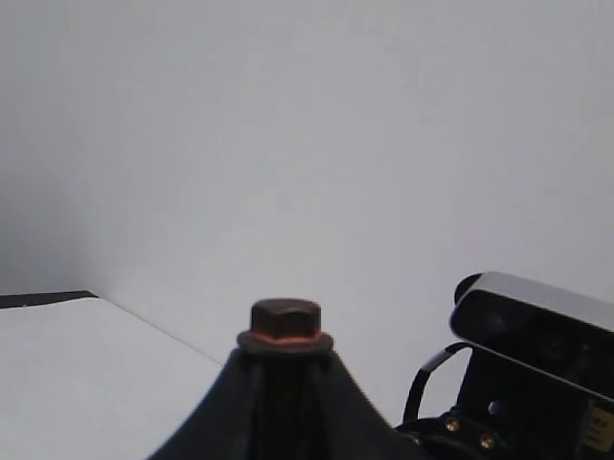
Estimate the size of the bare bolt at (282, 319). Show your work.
True size ≈ 1.4 cm
Opposite edges: (251, 319), (320, 319)
Size in the image = 320 − 251 = 69 px
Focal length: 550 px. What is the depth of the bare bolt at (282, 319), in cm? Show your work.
Distance from the camera = focal length × true size / size in the image = 550 × 1.4 / 69 = 11.2 cm
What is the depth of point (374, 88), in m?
0.67
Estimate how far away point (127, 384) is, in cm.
63.7
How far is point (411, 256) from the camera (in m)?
0.66
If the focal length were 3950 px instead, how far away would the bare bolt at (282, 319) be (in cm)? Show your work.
Distance from the camera = focal length × true size / size in the image = 3950 × 1.4 / 69 = 80.1 cm
